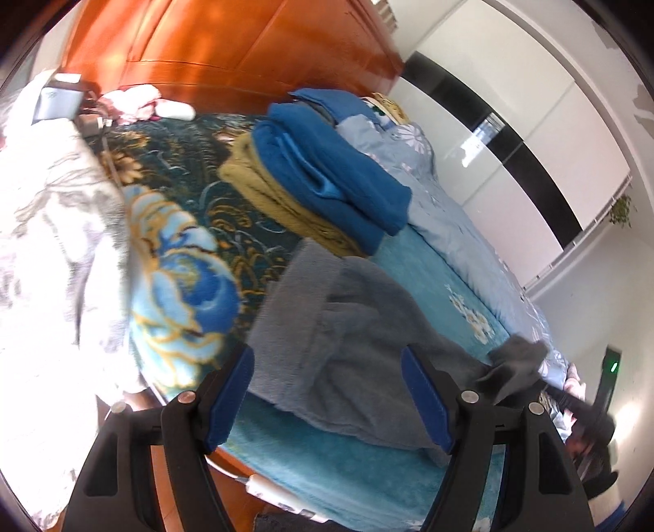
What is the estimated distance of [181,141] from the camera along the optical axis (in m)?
0.318

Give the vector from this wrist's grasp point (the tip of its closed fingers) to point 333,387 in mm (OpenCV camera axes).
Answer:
(6, 48, 54)

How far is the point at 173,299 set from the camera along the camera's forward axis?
18.4cm

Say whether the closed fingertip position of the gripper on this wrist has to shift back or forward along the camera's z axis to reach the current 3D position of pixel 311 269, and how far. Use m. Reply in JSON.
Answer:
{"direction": "forward", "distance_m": 0.076}

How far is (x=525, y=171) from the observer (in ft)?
4.452

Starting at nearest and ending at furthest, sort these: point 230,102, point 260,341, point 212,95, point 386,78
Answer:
1. point 260,341
2. point 212,95
3. point 230,102
4. point 386,78

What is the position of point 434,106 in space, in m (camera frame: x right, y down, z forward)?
(0.827, -1.326, 1.427)

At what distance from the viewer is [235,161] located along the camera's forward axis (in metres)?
0.308

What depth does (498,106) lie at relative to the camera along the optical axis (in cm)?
119.8

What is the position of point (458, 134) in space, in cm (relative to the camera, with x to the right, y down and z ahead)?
(100.9, -111.1, 147.1)

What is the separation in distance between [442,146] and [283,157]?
1.811 metres

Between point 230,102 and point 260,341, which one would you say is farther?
point 230,102

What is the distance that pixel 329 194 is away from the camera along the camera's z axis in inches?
12.41

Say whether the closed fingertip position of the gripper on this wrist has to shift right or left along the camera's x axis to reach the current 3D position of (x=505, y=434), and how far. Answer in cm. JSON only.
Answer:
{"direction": "right", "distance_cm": 6.0}

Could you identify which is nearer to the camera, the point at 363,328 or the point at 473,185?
the point at 363,328

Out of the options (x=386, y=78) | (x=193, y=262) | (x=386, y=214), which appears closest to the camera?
(x=193, y=262)

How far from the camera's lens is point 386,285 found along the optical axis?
9.96 inches

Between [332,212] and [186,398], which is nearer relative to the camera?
[186,398]

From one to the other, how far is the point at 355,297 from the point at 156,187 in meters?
0.262

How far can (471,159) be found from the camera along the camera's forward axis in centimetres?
152.8

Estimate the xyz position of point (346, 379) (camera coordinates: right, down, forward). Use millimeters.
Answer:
(17, 81, 196)

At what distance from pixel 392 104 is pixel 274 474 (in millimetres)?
1368

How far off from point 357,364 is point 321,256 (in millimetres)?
102

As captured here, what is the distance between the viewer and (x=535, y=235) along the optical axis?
1546 mm

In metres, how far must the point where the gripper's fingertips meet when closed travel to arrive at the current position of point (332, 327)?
0.058

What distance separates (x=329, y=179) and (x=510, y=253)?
2132 mm

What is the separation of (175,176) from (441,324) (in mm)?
513
